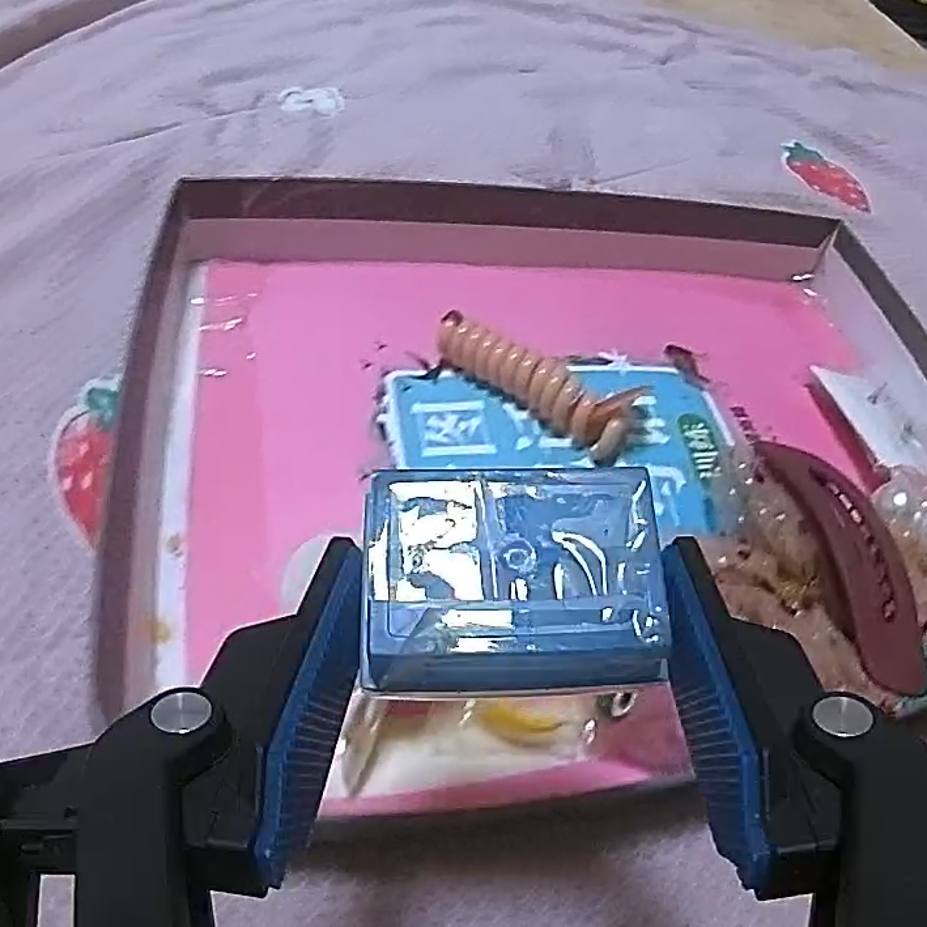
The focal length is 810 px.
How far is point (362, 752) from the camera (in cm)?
18.9
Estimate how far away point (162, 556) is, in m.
0.217
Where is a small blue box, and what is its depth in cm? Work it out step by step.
Position in the image: (497, 575)
Edges: (366, 584), (662, 579)
Size in pixels = √((662 - 366)² + (584 - 579)²) = 296 px
Real size ≈ 4.0 cm
Depth = focal length × real size / size in pixels = 810 × 4.0 / 296 = 10.9 cm
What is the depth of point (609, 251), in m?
0.349
